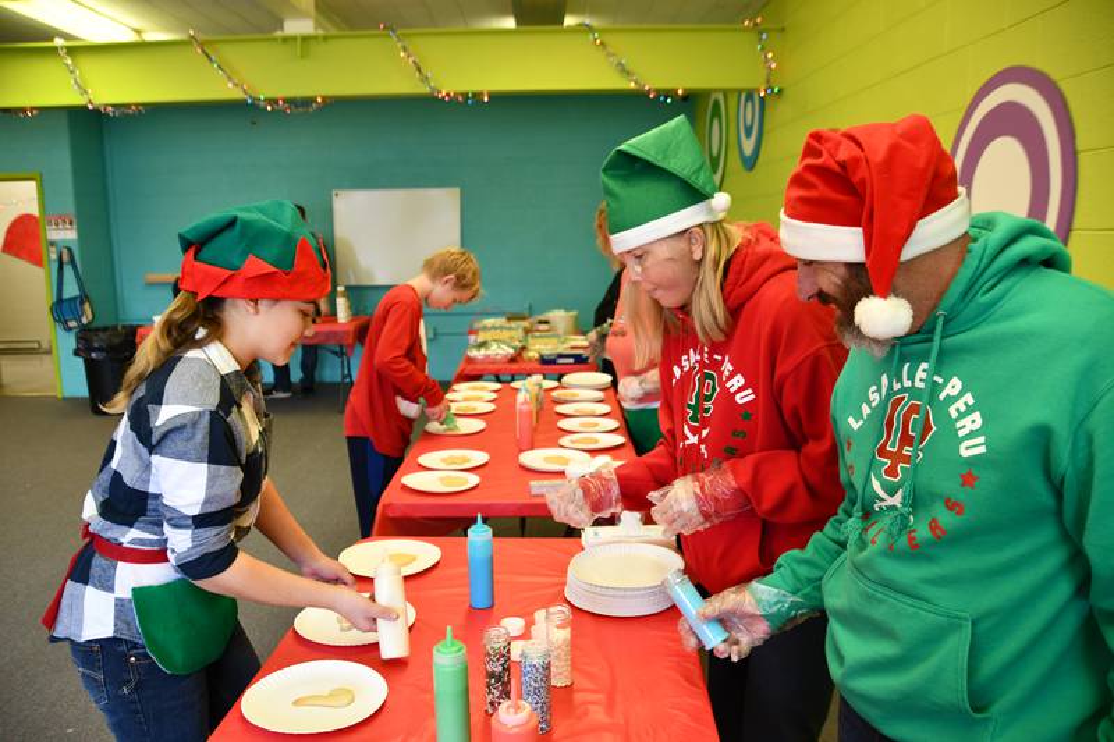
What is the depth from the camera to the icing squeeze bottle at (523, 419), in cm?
293.8
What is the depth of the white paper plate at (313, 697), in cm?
129.9
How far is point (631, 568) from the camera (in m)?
1.77
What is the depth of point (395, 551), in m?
1.90
